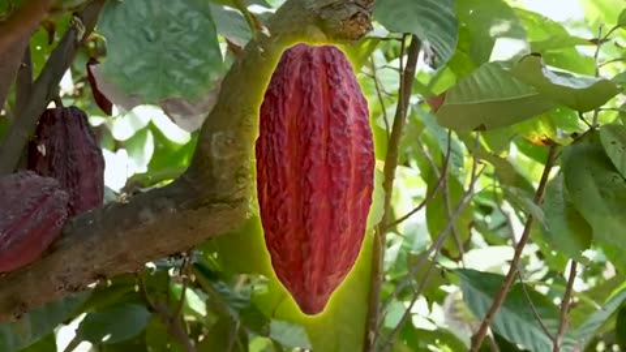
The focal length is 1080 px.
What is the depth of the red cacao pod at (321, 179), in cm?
66.4
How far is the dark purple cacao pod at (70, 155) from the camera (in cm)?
94.6
